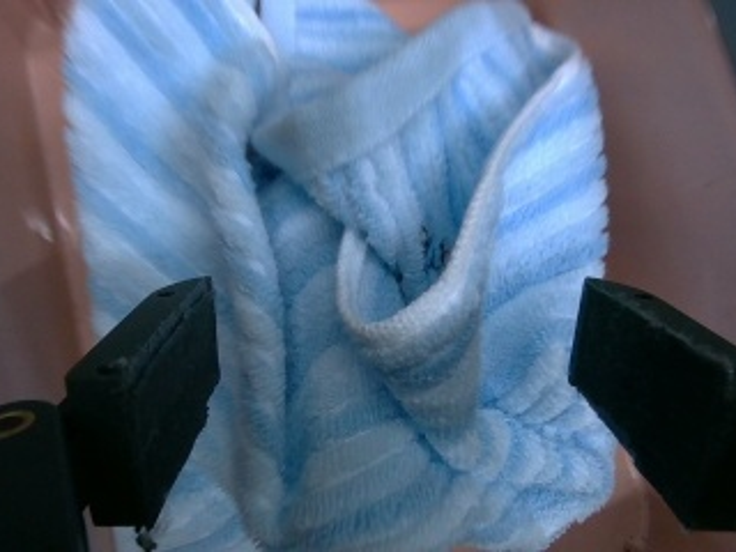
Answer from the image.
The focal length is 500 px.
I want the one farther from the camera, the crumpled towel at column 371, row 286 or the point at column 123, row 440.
The crumpled towel at column 371, row 286
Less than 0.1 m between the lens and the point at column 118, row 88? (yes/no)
No
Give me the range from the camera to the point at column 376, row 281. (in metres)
Approx. 0.157 m
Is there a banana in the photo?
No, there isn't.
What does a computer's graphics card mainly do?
It processes and produces the images shown on the screen.
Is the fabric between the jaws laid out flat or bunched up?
It is bunched up, with several folds.
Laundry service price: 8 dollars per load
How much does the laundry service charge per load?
8 dollars per load.
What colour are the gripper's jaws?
The gripper's jaws are black.
